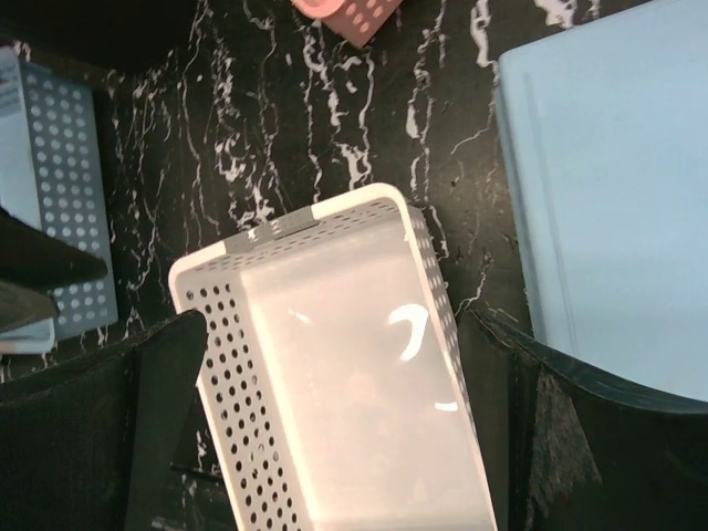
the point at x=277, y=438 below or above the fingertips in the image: below
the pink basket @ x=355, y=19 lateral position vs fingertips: right by 1.3 centimeters
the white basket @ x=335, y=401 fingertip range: 27.0 centimeters
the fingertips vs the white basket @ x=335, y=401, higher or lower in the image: higher
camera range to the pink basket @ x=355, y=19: 31.4 centimeters
